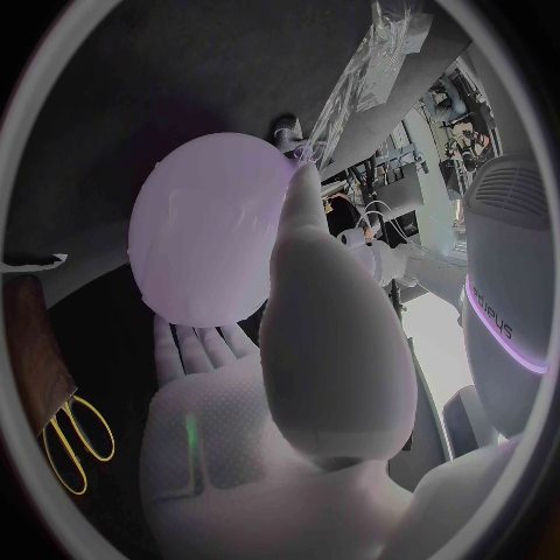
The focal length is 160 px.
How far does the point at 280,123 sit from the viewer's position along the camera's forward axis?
145 mm

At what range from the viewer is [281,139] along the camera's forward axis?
0.163m

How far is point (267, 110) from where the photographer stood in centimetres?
12.4

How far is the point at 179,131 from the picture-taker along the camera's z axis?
9.3 cm

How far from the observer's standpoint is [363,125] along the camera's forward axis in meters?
0.229

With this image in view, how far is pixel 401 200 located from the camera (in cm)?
106.0

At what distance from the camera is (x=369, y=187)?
26.31 inches

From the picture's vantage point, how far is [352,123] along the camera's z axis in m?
0.211

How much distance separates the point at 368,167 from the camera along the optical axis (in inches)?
25.74

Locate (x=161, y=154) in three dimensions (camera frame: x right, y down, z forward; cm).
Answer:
(-10.2, -8.9, 10.1)

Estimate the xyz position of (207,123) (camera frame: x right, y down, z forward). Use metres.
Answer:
(-0.060, -0.108, 0.103)
